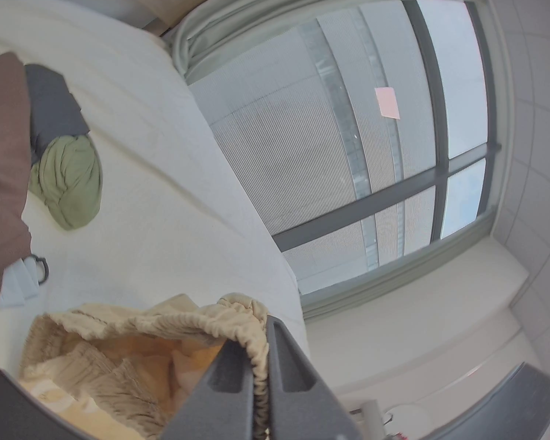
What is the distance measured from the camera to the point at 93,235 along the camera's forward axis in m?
0.198

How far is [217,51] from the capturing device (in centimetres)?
73.2

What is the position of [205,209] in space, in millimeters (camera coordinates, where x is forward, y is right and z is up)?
(568, -214, 33)

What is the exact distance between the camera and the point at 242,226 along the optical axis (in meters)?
0.851

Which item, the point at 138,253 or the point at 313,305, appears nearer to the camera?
the point at 138,253

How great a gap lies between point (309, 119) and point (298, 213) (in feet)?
2.278

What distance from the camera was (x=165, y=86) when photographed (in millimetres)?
569

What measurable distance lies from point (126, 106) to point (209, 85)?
2.632 ft

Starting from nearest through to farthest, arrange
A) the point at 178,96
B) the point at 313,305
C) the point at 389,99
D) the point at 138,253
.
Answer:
the point at 138,253
the point at 178,96
the point at 389,99
the point at 313,305

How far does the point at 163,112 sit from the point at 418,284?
101.83 inches

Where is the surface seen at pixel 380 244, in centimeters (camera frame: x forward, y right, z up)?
(167.9, 99.7, -22.4)

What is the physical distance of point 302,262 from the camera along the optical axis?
5.444ft

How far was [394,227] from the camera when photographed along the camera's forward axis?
1.597m

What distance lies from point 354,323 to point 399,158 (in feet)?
5.355

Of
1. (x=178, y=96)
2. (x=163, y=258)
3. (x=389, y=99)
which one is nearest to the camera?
(x=163, y=258)

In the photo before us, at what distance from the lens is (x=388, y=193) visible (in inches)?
56.75

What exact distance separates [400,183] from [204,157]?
1.526m

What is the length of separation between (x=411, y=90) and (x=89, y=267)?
1797mm

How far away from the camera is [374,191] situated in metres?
1.483

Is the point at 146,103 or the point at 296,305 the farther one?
the point at 296,305

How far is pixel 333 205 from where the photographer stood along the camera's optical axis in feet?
4.929

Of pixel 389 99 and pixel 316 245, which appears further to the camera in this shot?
pixel 316 245

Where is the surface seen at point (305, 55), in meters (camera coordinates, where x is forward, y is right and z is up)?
(0.915, 0.201, 0.971)
